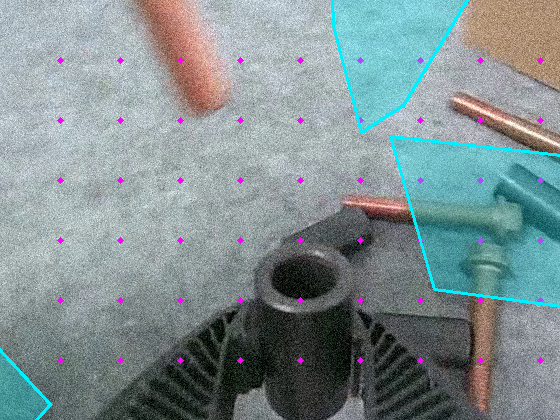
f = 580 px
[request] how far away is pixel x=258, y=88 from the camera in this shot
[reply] 11.7 in.
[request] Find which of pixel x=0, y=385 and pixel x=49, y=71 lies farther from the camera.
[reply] Pixel x=49, y=71.
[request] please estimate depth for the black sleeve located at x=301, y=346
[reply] 4.5 in.
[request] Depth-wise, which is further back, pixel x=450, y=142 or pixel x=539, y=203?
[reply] Pixel x=450, y=142.
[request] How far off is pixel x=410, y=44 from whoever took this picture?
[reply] 12.1 in.
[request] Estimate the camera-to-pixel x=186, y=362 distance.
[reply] 4.3 in.
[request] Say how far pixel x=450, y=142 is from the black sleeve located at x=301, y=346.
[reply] 7.3 in.
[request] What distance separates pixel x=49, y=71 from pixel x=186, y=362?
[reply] 9.8 in.
